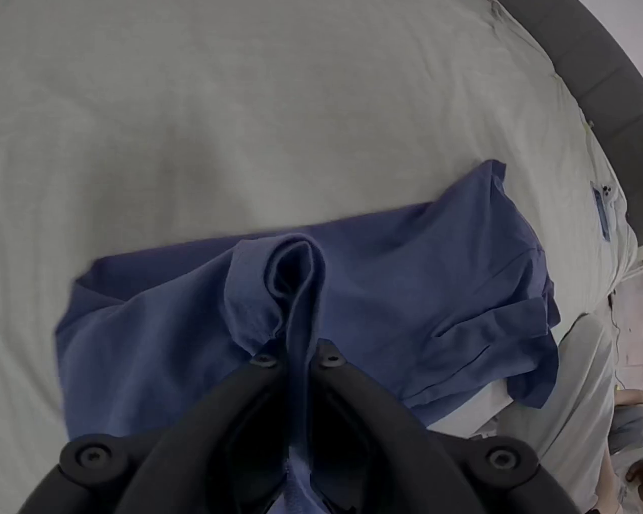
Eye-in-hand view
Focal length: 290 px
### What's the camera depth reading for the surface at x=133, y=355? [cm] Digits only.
13.8

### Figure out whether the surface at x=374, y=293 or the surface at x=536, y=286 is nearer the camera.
surface at x=374, y=293

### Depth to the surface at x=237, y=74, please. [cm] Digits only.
22.6

